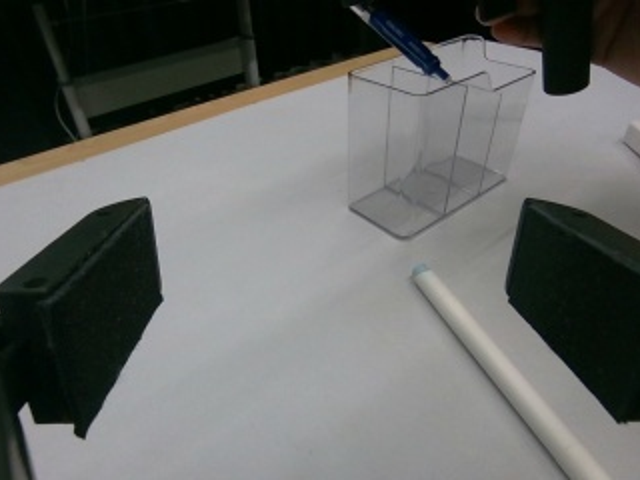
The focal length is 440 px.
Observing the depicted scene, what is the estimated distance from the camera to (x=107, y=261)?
0.07 meters

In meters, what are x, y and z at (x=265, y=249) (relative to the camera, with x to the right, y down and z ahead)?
(-0.039, 0.006, 0.303)

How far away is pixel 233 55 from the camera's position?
6.458 feet

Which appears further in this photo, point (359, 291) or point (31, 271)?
point (359, 291)

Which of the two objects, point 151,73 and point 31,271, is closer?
point 31,271

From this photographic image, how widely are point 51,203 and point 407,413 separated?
13.15 inches

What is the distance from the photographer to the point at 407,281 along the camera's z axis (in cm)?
27.3

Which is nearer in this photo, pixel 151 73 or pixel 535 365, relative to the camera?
pixel 535 365

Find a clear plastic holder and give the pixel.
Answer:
(435, 141)

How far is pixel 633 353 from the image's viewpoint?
0.07m

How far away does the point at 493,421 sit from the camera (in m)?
0.20

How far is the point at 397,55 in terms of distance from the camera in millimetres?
706

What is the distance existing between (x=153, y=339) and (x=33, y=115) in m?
1.82

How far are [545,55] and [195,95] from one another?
217.7cm

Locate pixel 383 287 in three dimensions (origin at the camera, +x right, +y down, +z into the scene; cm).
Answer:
(3.8, 2.9, 26.9)

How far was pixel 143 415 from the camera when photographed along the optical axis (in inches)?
8.08

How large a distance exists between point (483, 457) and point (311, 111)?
0.40m

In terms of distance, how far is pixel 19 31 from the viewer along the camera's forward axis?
146.9 cm
